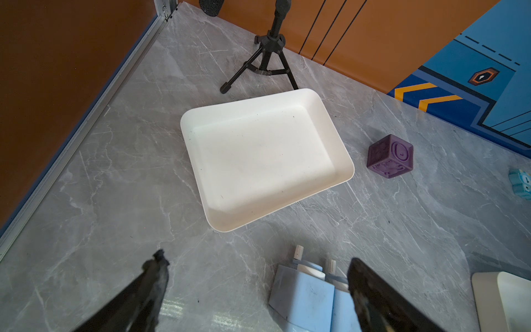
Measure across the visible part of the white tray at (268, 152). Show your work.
Actual span ~ 19.3 cm
Edge pixels: (241, 100), (286, 205)
Span in pixels = sqrt((286 - 241)**2 + (205 - 100)**2) = 114 px
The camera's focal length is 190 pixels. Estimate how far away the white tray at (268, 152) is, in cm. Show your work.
Depth = focal length * actual span / span in pixels = 190 * 19.3 / 114 = 32.2 cm
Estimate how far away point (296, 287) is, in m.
0.22
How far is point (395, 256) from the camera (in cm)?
34.6
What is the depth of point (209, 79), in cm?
37.7
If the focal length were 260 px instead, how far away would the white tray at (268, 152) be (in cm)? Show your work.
Depth = focal length * actual span / span in pixels = 260 * 19.3 / 114 = 44.0 cm
